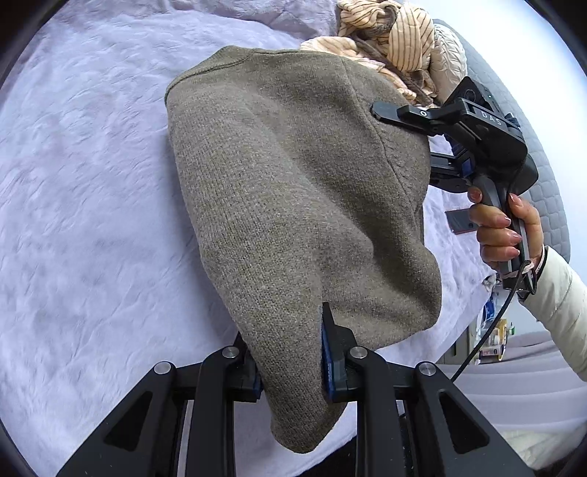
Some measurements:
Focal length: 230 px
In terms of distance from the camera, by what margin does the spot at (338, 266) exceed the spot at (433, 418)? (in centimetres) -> Approx. 7.7 centimeters.
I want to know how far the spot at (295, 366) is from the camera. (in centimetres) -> Approx. 7.9 centimeters.
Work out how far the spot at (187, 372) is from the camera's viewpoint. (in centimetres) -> Approx. 6.7 centimeters.
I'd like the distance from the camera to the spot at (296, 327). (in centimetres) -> Approx. 8.5 centimeters.
